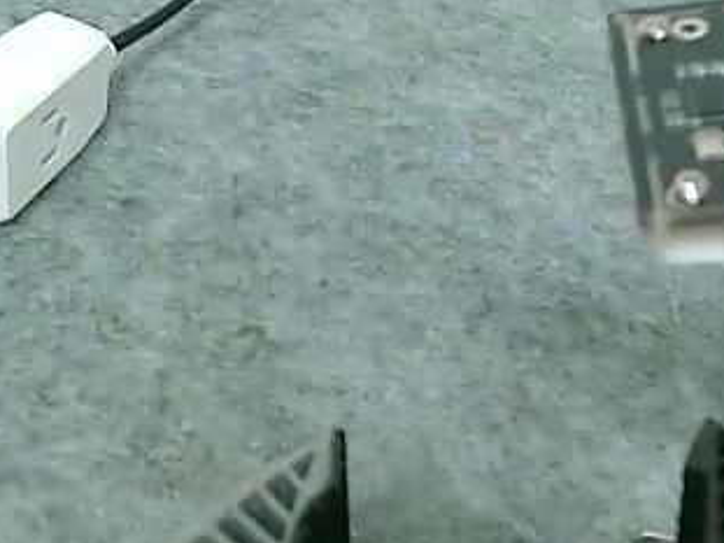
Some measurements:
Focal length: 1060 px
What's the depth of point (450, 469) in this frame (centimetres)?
22.0
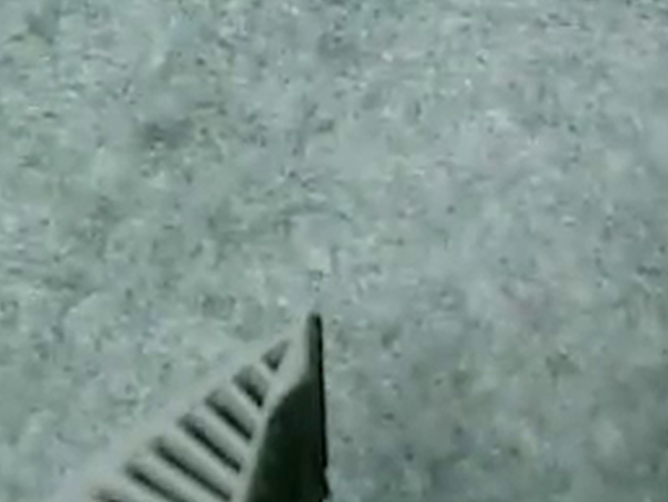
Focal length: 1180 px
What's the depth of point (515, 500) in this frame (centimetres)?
16.2
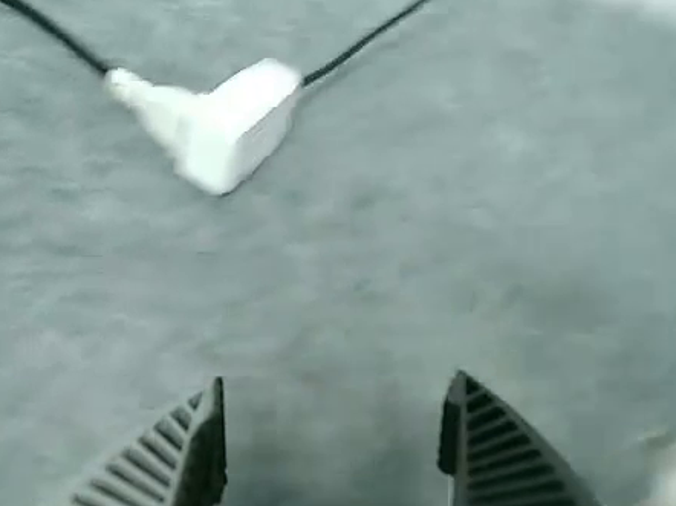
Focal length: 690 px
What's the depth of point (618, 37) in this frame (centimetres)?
31.5
